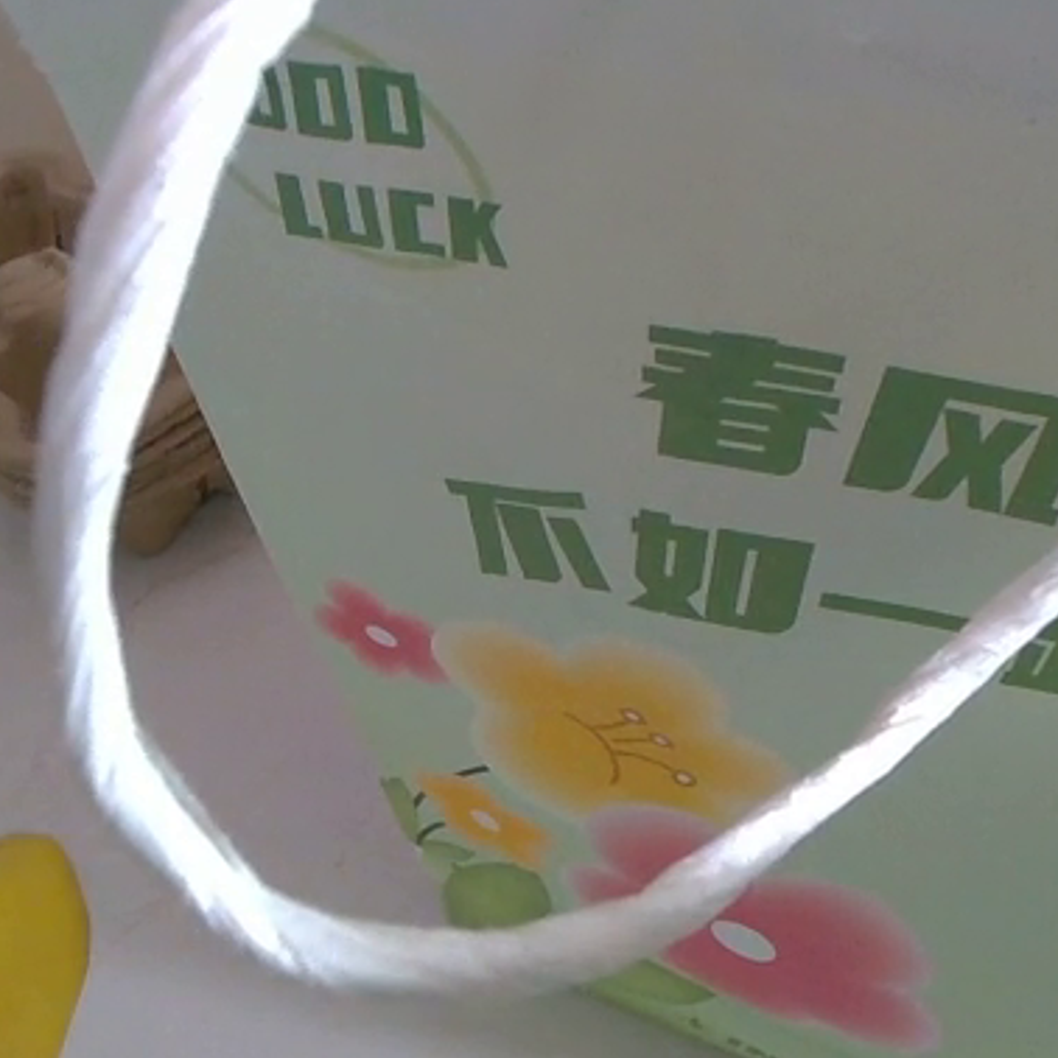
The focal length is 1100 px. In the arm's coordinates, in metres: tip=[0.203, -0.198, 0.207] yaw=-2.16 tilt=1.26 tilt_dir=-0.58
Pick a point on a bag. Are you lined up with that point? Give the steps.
Bag: at (911, 370)
Where the gripper would land, going straight down: below the picture
Gap right in the picture ≈ 0.030 m
Gap up in the picture ≈ 0.043 m
Picture right, in the arm's axes = (cos(yaw), sin(yaw)) = (cos(-2.16), sin(-2.16)) = (-0.556, -0.831)
Picture up, in the arm's axes = (-sin(yaw), cos(yaw)) = (0.831, -0.556)
Move = gap right × picture right + gap up × picture up = 0.030 × (-0.556, -0.831) + 0.043 × (0.831, -0.556) = (0.019, -0.049) m
New position = tip + move = (0.203, -0.198) + (0.019, -0.049) = (0.222, -0.247) m
Distance to move = √(0.019² + (-0.049)²) = 0.053 m
Lined up (within 0.02 m)? 0.053 ≥ 0.02, so no
